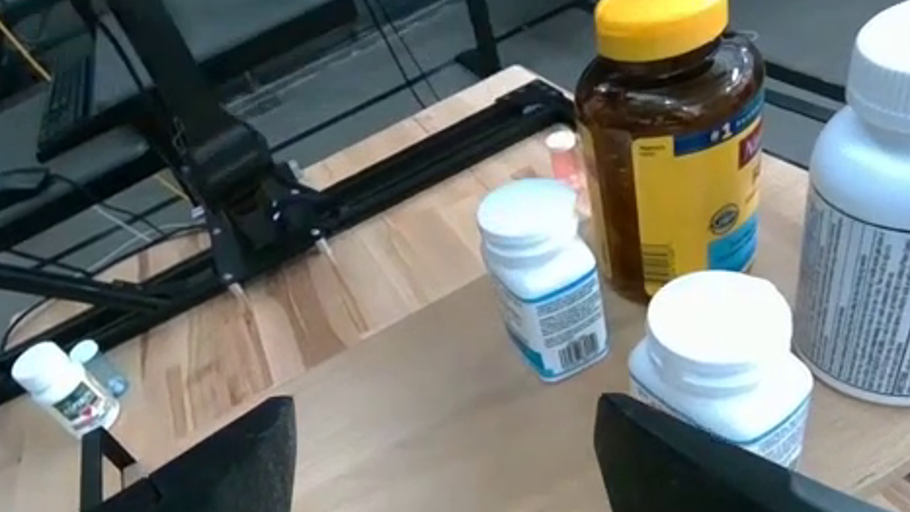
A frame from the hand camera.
the yellow cap at (662, 14) separation from fingertips: 18.9 centimeters
lateral move to align with the smaller white-capped bottle at (719, 372): 8.2 centimeters right
the printed label at (901, 299) left or right of hand: right
TCP to the printed label at (901, 299) along tool axis: 9.0 centimeters
